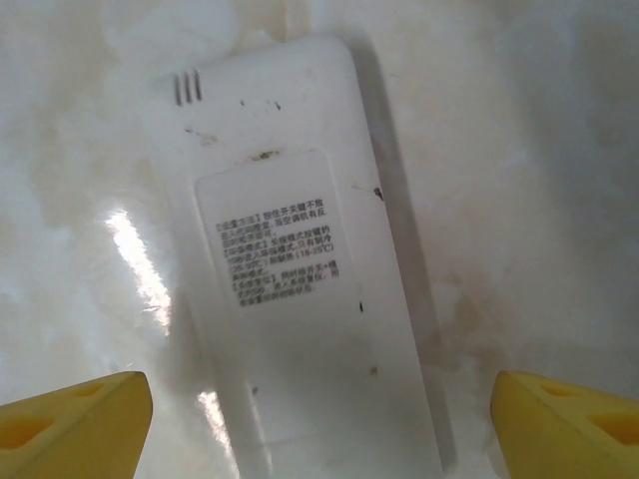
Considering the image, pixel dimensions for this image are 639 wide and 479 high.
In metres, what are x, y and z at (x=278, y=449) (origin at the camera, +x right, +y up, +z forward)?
(-0.010, -0.051, 0.096)

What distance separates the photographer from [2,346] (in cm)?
11.5

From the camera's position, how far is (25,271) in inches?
4.42

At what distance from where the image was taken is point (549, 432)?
0.072 metres

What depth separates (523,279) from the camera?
0.350 ft

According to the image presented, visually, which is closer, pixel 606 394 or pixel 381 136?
pixel 606 394

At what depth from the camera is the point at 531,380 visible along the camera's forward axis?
0.083 meters

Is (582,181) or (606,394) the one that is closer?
(606,394)

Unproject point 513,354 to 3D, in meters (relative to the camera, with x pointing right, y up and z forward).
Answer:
(0.054, -0.031, 0.109)

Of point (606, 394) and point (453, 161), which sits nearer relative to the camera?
point (606, 394)

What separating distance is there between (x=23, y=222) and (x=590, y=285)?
160 mm

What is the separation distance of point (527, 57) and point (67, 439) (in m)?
0.130

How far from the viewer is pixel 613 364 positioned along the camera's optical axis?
0.355 feet

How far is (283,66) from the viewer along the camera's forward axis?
87 mm

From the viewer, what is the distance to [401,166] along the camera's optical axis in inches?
4.13

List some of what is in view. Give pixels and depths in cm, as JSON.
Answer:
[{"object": "label-up remote control", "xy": [290, 289], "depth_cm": 9.1}]

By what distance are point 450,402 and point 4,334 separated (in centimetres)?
13.2
